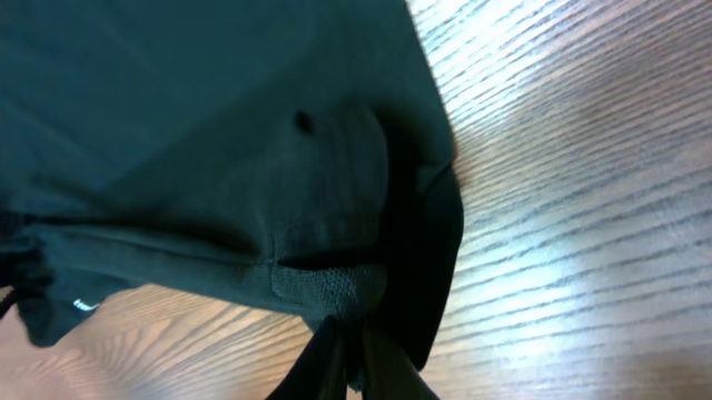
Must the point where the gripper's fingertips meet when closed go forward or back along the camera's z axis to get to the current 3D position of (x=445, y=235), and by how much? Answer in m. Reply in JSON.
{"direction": "forward", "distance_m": 0.088}

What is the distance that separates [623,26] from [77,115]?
1.160 feet

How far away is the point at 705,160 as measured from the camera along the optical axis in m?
0.133

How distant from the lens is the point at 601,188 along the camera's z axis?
0.494 ft

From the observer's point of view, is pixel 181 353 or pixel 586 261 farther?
pixel 181 353

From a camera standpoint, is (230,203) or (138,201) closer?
(230,203)

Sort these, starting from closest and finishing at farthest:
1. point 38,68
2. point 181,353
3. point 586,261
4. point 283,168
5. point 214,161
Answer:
1. point 586,261
2. point 283,168
3. point 214,161
4. point 38,68
5. point 181,353

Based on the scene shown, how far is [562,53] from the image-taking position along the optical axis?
0.139 m

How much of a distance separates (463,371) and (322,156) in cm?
15.5

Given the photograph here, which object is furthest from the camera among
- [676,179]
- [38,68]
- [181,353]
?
[181,353]

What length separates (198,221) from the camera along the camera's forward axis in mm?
275

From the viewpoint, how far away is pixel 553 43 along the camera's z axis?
139mm

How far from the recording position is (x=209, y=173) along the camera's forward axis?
252 millimetres

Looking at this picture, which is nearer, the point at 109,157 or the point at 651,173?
the point at 651,173

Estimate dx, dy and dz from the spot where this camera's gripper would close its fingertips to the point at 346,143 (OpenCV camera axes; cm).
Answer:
(-0.3, -6.3, 9.4)

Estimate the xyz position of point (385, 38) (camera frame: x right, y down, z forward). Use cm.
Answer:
(1.5, -7.3, 16.5)

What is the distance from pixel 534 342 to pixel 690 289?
0.236 ft

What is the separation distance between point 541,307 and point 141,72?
278 millimetres

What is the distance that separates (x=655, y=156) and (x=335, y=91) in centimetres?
14.1

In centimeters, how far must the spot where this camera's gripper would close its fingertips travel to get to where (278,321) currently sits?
20.0

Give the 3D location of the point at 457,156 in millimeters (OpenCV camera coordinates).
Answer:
(50, -20, 171)

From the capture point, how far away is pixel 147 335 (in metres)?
0.382

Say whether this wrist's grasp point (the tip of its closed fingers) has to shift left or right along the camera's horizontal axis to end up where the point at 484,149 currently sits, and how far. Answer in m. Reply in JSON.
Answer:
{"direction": "right", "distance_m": 0.060}

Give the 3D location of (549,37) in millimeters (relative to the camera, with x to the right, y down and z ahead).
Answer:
(76, -63, 139)

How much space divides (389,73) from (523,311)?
0.139 meters

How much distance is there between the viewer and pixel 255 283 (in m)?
0.261

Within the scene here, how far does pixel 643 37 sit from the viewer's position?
0.127 metres
